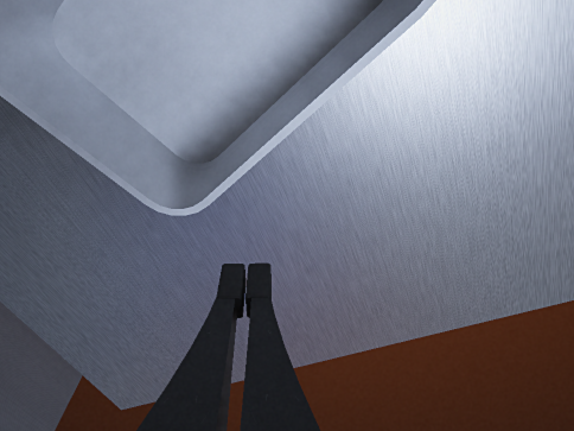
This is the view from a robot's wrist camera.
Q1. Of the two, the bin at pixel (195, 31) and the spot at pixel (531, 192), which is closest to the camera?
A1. bin at pixel (195, 31)

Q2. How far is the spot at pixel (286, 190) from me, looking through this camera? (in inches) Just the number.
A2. 13.5

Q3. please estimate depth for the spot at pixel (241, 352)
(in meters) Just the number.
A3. 0.476

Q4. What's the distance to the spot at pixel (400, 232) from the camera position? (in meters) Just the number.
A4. 0.373

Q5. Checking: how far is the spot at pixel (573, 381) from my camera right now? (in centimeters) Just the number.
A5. 216.5

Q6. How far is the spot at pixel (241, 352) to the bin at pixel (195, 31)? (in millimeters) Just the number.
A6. 385

